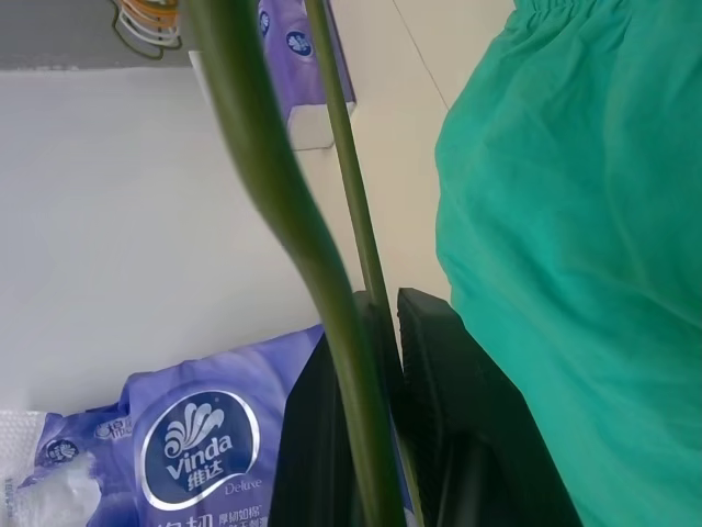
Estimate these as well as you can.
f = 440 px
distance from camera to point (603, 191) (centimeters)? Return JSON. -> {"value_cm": 15}
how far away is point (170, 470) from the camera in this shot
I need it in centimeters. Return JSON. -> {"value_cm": 41}
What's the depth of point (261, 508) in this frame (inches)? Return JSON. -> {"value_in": 15}
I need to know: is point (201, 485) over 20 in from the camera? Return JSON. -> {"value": false}
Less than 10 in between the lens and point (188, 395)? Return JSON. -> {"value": false}
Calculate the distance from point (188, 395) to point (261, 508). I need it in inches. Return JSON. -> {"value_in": 5}
